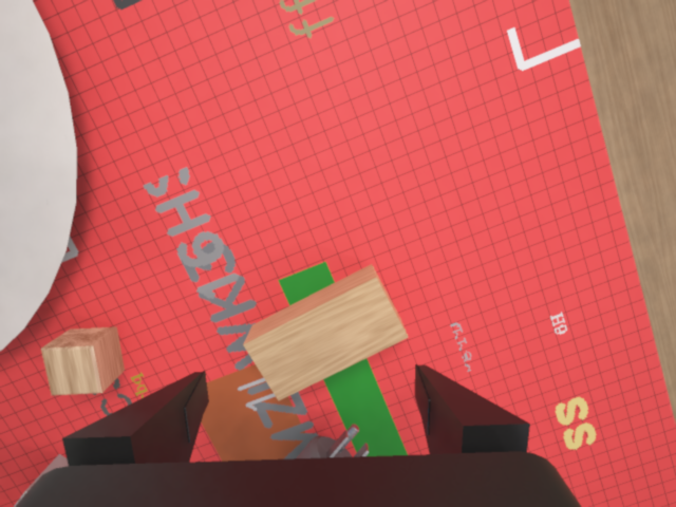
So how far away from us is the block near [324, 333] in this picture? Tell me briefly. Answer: Around 7.7 inches.
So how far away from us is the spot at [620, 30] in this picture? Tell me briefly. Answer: Around 40.3 inches.
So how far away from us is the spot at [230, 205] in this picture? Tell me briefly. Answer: Around 8.1 inches.
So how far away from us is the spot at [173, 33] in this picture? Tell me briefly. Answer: Around 7.4 inches.
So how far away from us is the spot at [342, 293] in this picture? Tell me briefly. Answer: Around 7.6 inches.
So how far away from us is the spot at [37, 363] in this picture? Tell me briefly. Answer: Around 8.8 inches.
